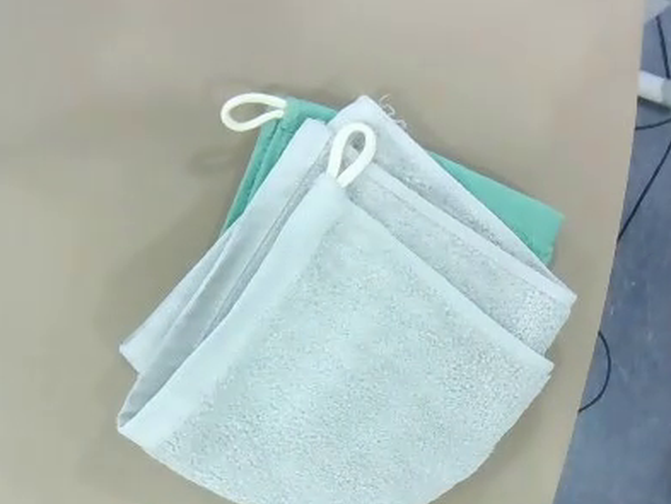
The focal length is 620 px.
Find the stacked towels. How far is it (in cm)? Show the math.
Pixel: (354, 381)
Edge pixels: (202, 258), (531, 400)
Apparent size = sqrt((531 - 202)^2 + (400 - 258)^2) = 358 px
True size: about 18.2 cm
Depth = focal length * true size / apparent size = 620 * 18.2 / 358 = 31.5 cm
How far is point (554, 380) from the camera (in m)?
0.36
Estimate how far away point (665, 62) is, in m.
1.17
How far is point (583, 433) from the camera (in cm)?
129.1
